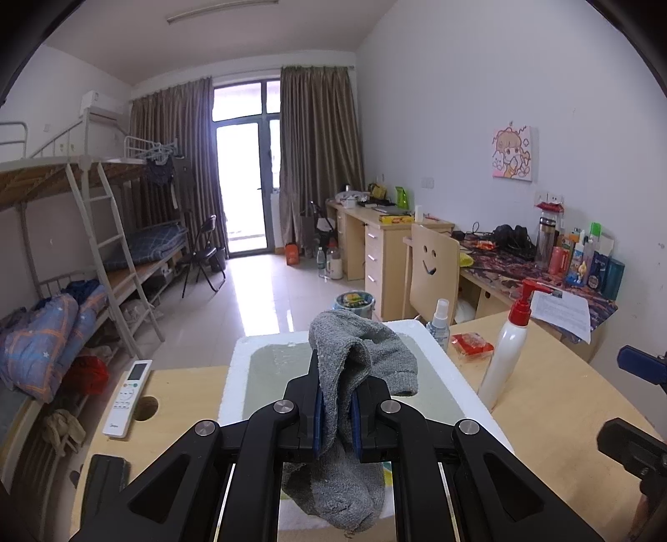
If you measured from the camera, would the surface at 171,188 or the surface at 443,93 be closer? Answer in a sentence.
Answer:
I'd say the surface at 443,93.
If you measured from the camera, would the surface at 504,359 or the surface at 418,237 be closer? Answer in a sentence.
Answer:
I'd say the surface at 504,359.
If you measured from the camera, would the surface at 300,174 or the surface at 387,398 be closer? Answer in a sentence.
Answer:
I'd say the surface at 387,398.
